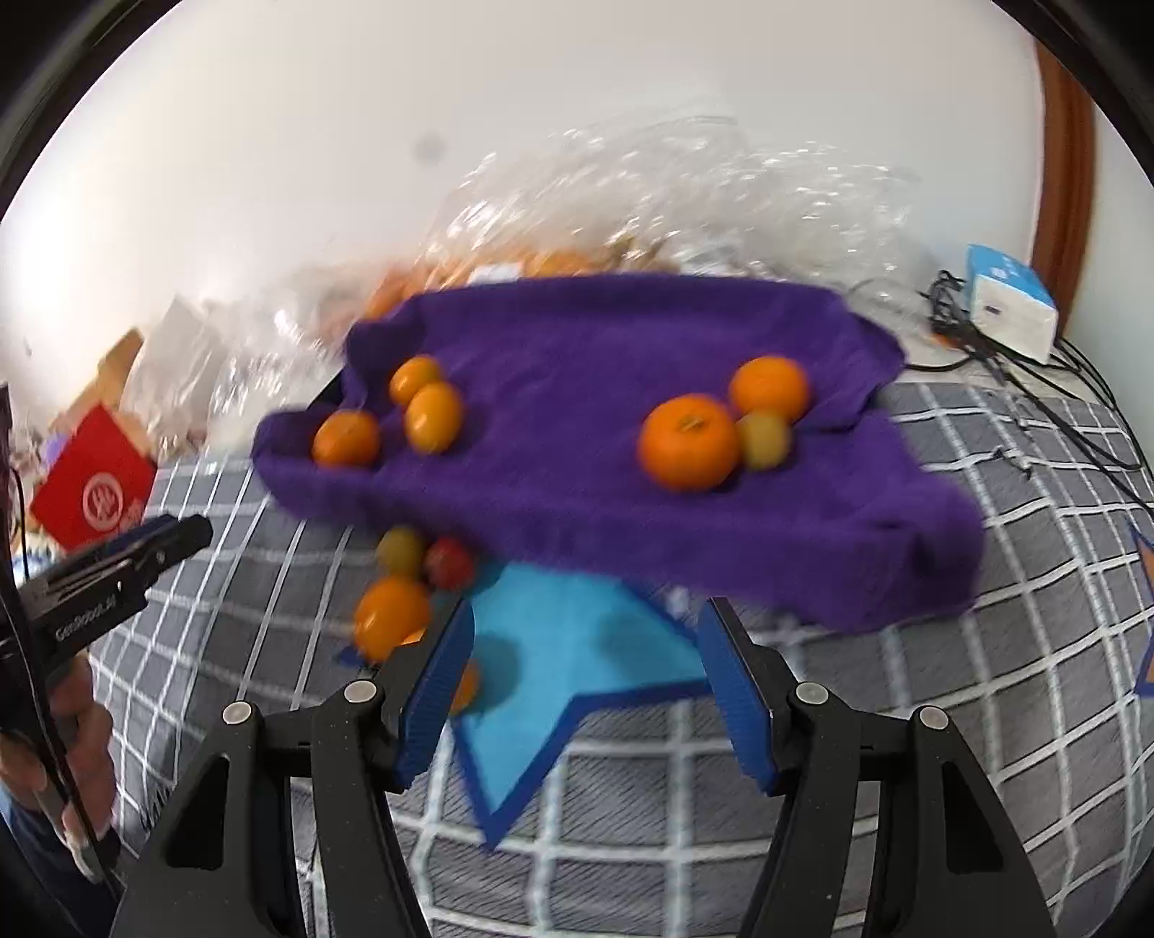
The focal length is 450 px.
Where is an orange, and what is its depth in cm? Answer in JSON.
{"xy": [686, 444], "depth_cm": 17.3}
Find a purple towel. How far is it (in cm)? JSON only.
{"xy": [851, 539], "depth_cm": 13.0}
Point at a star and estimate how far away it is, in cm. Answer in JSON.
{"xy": [567, 646], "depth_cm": 16.2}
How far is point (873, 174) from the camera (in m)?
0.223
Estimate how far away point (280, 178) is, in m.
0.343
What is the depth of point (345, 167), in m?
0.345
